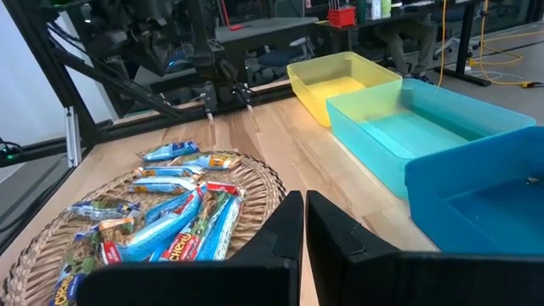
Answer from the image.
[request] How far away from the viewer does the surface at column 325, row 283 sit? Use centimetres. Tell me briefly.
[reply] The camera sees the surface at column 325, row 283 at a depth of 7.6 cm.
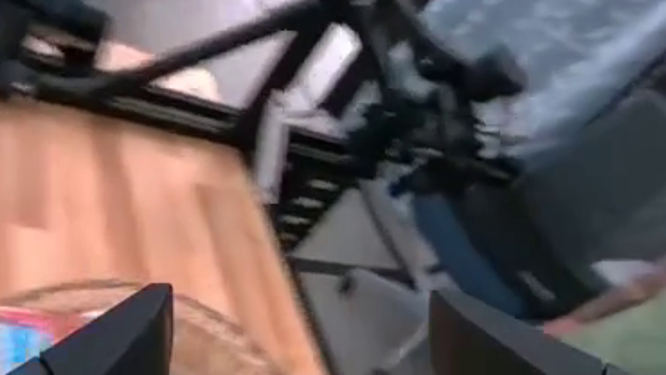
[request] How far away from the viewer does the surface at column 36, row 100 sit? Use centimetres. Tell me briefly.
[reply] The camera sees the surface at column 36, row 100 at a depth of 67.4 cm.
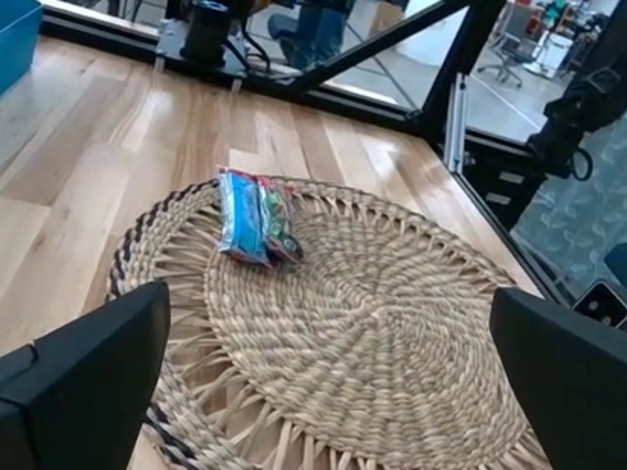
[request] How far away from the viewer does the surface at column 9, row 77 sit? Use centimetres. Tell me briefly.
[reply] The camera sees the surface at column 9, row 77 at a depth of 47.4 cm.
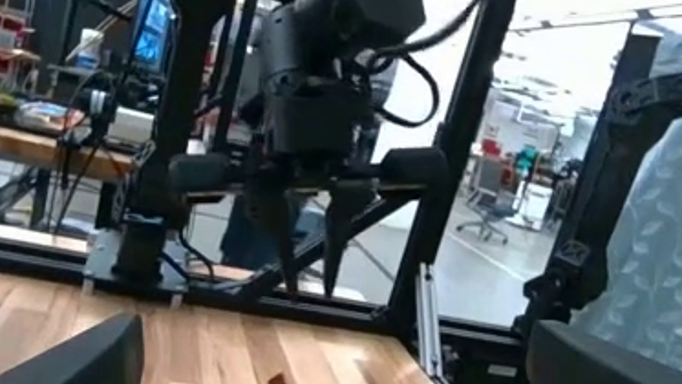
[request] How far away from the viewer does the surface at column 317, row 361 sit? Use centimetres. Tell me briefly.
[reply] The camera sees the surface at column 317, row 361 at a depth of 67.5 cm.
